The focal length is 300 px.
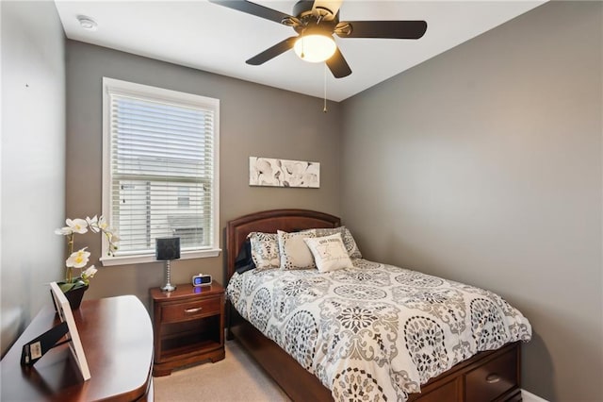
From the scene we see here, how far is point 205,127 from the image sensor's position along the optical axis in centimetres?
316

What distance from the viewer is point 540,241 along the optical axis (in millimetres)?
2111

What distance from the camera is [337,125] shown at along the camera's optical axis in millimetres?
4121

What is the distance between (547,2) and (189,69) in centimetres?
302

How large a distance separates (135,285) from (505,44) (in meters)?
3.74

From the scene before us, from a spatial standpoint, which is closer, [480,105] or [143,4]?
[143,4]

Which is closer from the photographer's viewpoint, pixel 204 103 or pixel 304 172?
pixel 204 103

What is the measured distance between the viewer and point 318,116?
13.0 feet

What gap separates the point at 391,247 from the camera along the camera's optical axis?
332cm

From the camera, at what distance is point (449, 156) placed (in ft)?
8.96

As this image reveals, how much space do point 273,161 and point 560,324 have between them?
2.89 metres

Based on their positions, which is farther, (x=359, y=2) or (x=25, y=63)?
(x=359, y=2)

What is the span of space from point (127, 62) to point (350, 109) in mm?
2564

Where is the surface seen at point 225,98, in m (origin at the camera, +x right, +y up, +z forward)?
(-0.83, 1.12, 3.25)

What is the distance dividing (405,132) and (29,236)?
3114 millimetres

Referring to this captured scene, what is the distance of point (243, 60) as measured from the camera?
2.90 m

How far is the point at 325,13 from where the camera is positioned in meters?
1.71

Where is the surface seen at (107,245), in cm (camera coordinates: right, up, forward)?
(-172, -40, 265)

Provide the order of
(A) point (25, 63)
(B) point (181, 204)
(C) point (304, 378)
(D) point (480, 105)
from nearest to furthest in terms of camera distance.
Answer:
(A) point (25, 63), (C) point (304, 378), (D) point (480, 105), (B) point (181, 204)

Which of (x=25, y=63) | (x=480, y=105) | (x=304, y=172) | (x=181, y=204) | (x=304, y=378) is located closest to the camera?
(x=25, y=63)

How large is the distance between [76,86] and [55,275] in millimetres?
1581

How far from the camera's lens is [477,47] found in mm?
2502

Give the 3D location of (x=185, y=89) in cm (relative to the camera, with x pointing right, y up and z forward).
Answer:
(-118, 114, 303)
